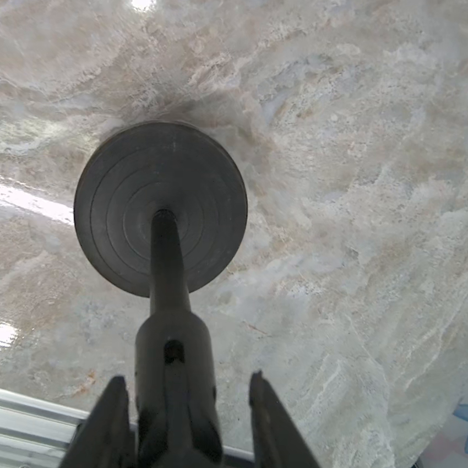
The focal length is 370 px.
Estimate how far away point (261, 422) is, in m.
0.077
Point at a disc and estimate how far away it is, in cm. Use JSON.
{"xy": [160, 166], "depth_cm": 23.0}
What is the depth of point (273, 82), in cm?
26.3
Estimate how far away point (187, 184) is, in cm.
23.4
